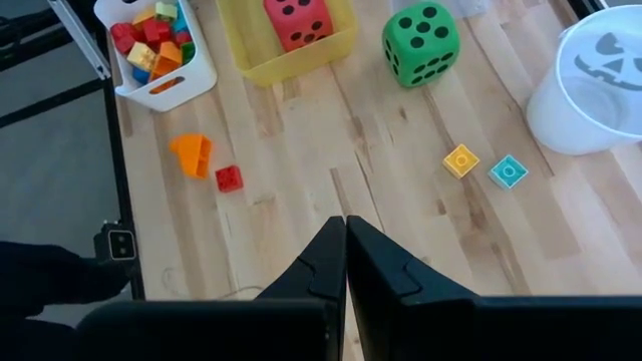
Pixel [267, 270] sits 45.8cm from the camera.
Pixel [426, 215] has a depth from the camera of 43.7cm.
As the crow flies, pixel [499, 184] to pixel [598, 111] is 15.9cm.
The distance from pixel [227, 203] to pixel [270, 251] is 9.9cm.
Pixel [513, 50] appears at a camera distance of 46.5cm.
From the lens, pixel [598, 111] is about 42.3cm away.
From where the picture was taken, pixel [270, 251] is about 46.3cm away.
